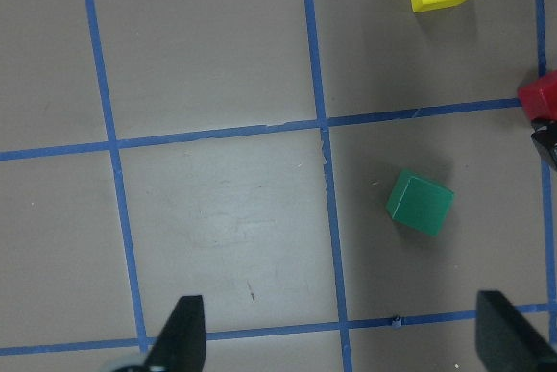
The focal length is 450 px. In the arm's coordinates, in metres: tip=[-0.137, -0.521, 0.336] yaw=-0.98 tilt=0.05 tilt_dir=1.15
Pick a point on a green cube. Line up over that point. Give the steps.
Green cube: pixel (420, 203)
Going straight down, the gripper lands at: (324, 173)
Error right in the picture ≈ 0.095 m
Error up in the picture ≈ -0.025 m
Picture right, in the arm's axes = (cos(yaw), sin(yaw)) = (cos(-0.98), sin(-0.98)) = (0.557, -0.830)
Picture up, in the arm's axes = (-sin(yaw), cos(yaw)) = (0.830, 0.557)
Move = error right × picture right + error up × picture up = 0.095 × (0.557, -0.830) + (-0.025) × (0.830, 0.557) = (0.032, -0.093) m
Goal = tip + move = (-0.137, -0.521) + (0.032, -0.093) = (-0.105, -0.614) m
Distance to move = √(0.032² + (-0.093)²) = 0.098 m
Lined up already (within 0.02 m)? 0.098 ≥ 0.02, so no
